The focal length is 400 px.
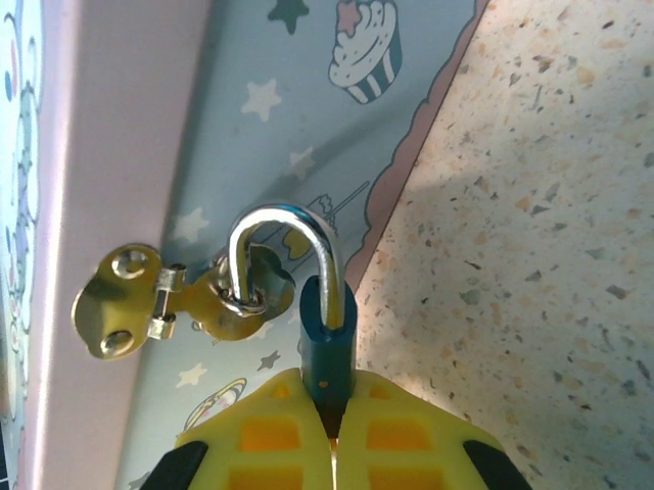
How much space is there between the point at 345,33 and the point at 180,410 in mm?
86

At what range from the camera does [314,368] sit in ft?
0.251

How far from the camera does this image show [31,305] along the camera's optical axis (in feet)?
0.211

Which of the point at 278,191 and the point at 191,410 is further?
the point at 191,410

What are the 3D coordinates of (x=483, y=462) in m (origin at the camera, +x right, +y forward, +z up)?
(0.022, 0.057, -0.031)

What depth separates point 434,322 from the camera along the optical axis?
9.6cm

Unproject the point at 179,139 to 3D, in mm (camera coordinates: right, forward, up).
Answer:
(-22, 58, 16)

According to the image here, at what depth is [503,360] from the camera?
8.4 cm

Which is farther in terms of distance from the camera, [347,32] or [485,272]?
[485,272]

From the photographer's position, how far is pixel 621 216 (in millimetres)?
68

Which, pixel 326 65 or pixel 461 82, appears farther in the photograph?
pixel 461 82

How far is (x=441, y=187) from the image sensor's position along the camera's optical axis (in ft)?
0.307

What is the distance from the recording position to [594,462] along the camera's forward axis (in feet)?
0.239

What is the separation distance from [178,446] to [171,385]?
0.024m

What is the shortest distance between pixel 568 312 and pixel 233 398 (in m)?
0.080

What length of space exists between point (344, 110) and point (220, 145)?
0.025 m

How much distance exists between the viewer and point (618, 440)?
70 mm

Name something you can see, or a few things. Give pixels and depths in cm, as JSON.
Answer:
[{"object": "shiny brass hasp", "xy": [153, 301], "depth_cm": 6.7}, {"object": "padlock", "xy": [327, 343], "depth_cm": 7.4}]
